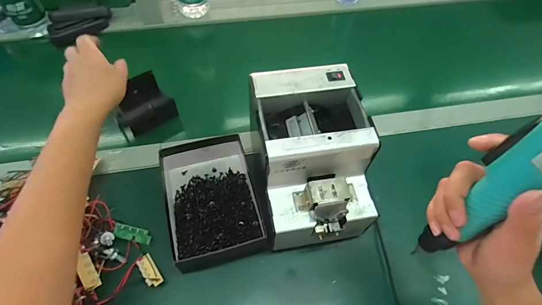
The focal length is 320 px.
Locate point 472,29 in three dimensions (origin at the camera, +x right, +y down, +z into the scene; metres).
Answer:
(0.712, -0.437, 1.141)

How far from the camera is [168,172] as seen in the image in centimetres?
47.7

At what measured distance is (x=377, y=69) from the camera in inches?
58.53

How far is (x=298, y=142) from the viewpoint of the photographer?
0.337 m

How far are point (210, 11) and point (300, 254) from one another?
1.814ft

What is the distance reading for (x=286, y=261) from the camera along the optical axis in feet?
1.360

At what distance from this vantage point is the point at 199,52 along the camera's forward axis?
0.828 meters

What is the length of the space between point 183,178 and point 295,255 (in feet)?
0.639

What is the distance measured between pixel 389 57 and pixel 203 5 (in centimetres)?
98.5

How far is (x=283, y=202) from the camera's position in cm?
37.5

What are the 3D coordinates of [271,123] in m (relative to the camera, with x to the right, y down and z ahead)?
(0.001, -0.038, 0.422)

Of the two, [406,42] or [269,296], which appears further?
[406,42]

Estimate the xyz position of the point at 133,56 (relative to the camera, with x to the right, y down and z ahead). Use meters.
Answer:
(-0.360, -0.250, 0.842)

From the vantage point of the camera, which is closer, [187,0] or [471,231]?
[471,231]

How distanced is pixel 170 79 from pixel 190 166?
0.476m

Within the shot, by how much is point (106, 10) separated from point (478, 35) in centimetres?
118.1

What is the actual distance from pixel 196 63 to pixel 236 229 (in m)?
0.557

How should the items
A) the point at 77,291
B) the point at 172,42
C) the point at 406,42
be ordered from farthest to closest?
1. the point at 406,42
2. the point at 172,42
3. the point at 77,291

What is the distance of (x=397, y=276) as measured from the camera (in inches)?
16.65

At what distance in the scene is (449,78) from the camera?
135.7cm

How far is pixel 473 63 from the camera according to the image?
4.066ft

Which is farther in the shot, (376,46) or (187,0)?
(376,46)

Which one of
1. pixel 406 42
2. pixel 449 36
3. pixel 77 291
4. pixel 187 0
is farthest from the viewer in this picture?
pixel 406 42
